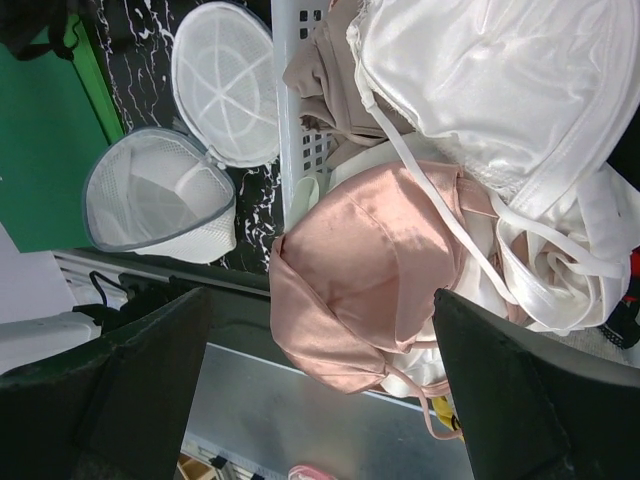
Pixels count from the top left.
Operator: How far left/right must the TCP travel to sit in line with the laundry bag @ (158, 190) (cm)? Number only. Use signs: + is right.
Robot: -20.8
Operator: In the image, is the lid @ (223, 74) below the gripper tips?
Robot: no
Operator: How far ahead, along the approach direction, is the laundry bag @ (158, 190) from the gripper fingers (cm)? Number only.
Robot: 29.2
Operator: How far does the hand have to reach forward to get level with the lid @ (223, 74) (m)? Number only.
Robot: 0.302
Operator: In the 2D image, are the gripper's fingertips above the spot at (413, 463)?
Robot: yes
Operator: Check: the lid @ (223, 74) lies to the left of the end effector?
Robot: yes
